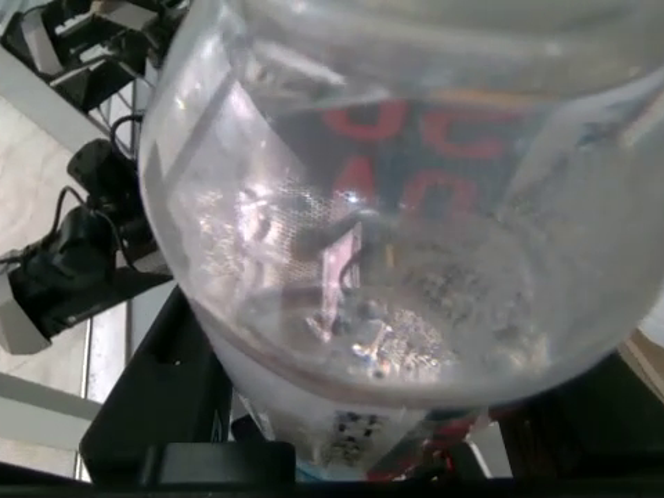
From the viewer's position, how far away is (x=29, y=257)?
519 millimetres

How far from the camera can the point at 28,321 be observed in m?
0.542

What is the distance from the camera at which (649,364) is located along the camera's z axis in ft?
1.560

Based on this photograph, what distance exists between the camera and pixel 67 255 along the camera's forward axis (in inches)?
19.89

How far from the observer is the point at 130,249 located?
1.752 feet

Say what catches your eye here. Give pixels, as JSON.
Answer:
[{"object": "bottle", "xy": [423, 208]}]

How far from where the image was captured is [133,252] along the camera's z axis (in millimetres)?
536

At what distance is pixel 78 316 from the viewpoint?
559 millimetres

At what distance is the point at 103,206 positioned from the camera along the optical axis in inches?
20.21
